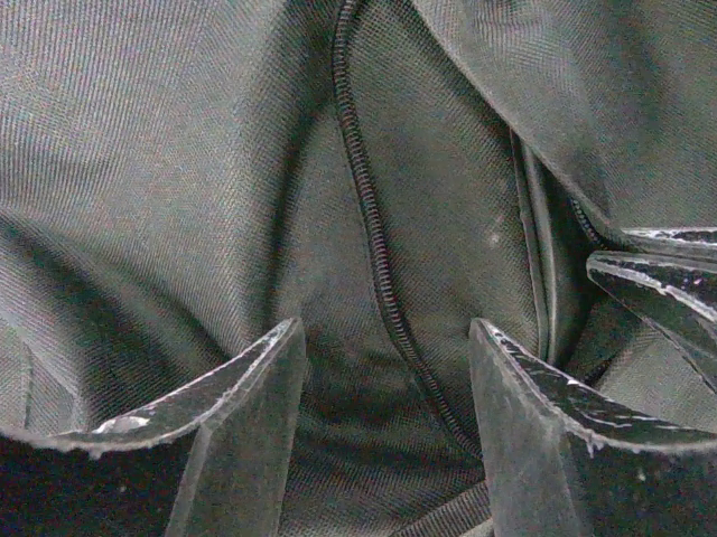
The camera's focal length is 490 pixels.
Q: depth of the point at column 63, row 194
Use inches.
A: about 6 inches
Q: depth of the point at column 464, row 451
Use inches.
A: about 6 inches
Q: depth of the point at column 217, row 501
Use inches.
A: about 3 inches
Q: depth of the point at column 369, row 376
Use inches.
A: about 6 inches
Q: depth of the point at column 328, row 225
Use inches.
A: about 6 inches
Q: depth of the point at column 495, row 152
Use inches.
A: about 5 inches
